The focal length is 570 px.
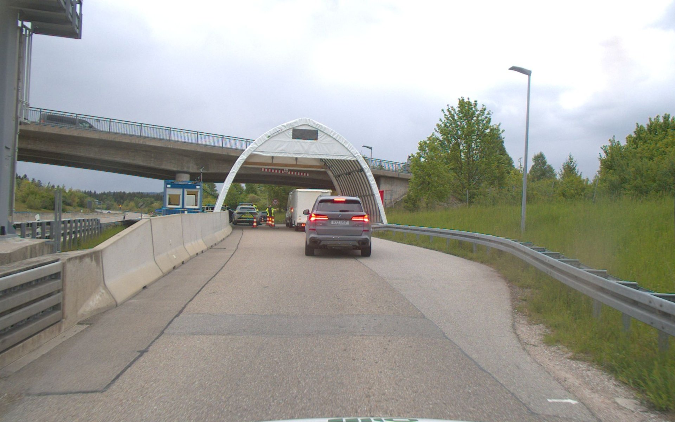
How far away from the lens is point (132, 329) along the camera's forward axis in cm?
688

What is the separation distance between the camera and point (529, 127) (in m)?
20.8

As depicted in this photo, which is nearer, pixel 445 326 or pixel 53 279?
pixel 53 279

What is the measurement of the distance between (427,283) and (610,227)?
7.19 meters

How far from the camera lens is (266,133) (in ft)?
114

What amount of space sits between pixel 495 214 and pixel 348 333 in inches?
766

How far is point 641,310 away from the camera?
19.3 feet

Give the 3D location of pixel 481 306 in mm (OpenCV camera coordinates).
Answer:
(2198, 1497, 9002)

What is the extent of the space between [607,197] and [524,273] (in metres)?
10.8

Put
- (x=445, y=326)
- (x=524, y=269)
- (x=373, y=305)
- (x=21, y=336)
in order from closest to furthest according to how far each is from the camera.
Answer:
(x=21, y=336) < (x=445, y=326) < (x=373, y=305) < (x=524, y=269)

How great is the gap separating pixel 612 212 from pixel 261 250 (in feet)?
36.2

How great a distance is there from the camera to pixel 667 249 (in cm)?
1052

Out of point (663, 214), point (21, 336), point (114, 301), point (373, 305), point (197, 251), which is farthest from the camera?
point (197, 251)

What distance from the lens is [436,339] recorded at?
6783 mm

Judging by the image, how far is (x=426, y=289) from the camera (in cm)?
1059

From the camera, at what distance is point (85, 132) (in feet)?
153

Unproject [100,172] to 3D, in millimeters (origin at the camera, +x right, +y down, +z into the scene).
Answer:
(-24521, -3353, 57280)

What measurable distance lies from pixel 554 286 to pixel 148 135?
140 ft

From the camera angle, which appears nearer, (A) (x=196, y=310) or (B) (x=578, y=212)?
(A) (x=196, y=310)

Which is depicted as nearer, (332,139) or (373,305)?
(373,305)

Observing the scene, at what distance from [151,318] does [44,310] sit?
1675mm

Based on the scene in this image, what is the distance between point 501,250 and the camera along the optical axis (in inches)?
626

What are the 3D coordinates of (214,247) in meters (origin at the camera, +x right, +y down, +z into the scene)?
(-4.57, 1.34, 20.27)
